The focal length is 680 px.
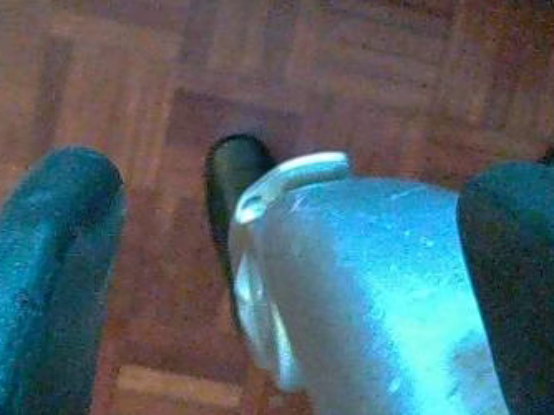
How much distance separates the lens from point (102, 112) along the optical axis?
62.8 cm

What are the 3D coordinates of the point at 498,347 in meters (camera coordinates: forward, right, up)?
(0.097, 0.031, -0.020)

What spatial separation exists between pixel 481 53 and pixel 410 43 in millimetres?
70

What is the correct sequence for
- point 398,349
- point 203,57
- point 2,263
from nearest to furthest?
point 2,263, point 398,349, point 203,57

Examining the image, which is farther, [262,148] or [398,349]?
[262,148]

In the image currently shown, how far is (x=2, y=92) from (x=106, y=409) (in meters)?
0.332

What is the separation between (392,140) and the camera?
0.653 metres

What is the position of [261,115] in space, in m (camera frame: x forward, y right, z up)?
(0.639, -0.015, 0.088)

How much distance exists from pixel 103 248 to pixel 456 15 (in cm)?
60.7

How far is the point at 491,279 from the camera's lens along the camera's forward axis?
0.096m

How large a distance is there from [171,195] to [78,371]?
1.894 feet

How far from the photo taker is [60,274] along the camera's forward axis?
0.227ft

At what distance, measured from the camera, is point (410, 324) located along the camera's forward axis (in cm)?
14.3

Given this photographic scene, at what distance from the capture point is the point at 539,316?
8.0 centimetres

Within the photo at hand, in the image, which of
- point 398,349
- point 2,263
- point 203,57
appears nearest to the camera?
point 2,263

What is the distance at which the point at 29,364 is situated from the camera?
0.061m

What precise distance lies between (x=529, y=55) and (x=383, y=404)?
0.586 metres

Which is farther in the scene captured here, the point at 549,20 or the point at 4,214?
the point at 549,20

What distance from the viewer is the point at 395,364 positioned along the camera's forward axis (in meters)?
0.139

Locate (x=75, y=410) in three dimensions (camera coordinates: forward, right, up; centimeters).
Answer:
(7.7, -2.3, -2.3)

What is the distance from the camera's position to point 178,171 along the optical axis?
64.5cm

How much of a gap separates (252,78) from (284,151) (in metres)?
0.076
